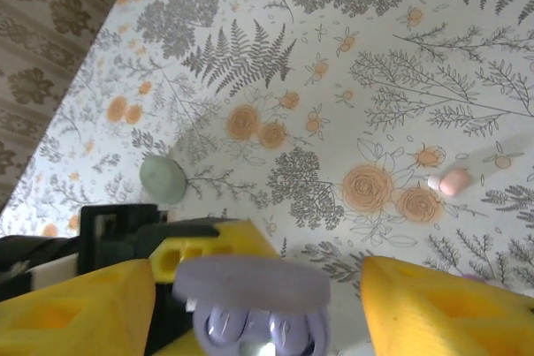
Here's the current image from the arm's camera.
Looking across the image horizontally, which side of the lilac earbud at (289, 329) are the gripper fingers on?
left
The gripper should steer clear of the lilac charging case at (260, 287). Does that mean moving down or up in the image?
up
